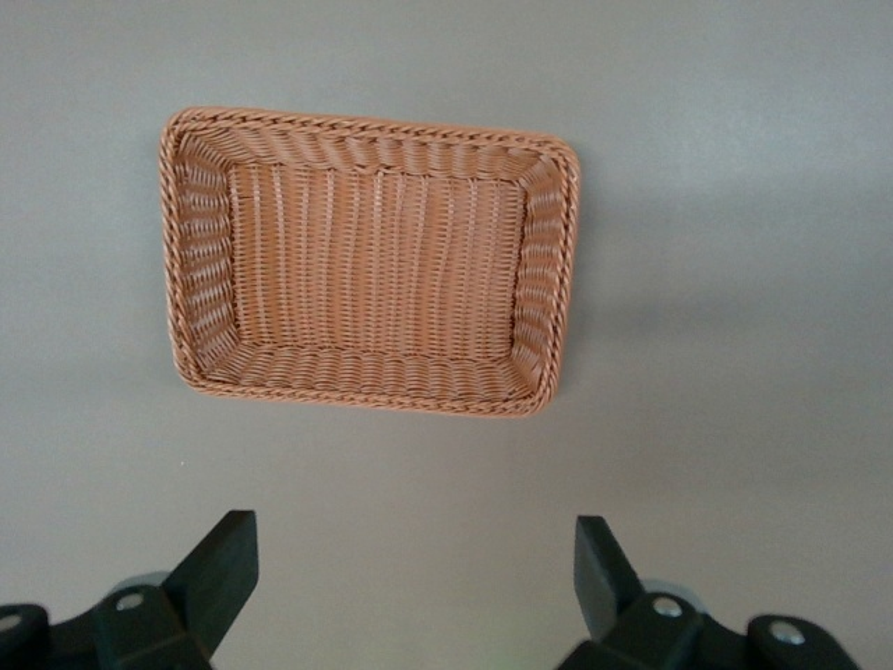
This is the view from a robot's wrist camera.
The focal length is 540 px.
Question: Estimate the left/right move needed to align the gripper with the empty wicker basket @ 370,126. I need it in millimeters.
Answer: left by 55 mm

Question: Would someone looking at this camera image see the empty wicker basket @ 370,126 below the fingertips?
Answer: no

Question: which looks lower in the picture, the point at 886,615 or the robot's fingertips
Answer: the point at 886,615

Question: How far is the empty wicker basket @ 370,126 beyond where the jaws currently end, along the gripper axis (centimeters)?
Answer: approx. 29.1 cm

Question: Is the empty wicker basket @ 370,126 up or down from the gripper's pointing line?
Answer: up

